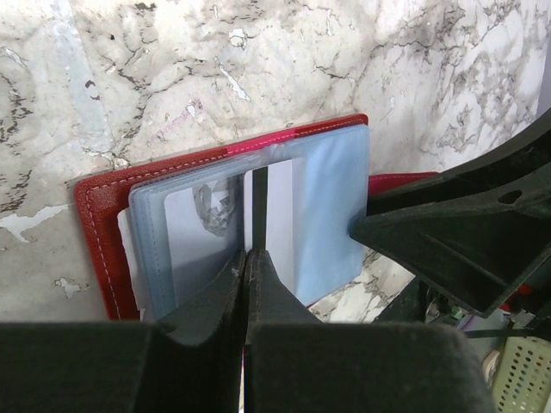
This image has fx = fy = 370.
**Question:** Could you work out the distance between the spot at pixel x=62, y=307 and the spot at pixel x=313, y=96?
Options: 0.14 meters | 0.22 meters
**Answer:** 0.14 meters

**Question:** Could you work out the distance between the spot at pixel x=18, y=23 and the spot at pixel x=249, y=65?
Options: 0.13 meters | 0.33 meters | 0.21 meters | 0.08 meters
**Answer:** 0.08 meters

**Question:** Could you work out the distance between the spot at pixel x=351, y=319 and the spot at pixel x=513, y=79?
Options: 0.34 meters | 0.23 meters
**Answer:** 0.34 meters

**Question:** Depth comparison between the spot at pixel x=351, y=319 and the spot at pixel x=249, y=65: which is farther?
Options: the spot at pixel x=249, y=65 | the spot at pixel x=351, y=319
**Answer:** the spot at pixel x=351, y=319

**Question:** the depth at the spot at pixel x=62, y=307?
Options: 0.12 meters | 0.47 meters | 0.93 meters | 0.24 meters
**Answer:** 0.12 meters

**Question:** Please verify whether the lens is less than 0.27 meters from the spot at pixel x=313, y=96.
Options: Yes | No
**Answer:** Yes

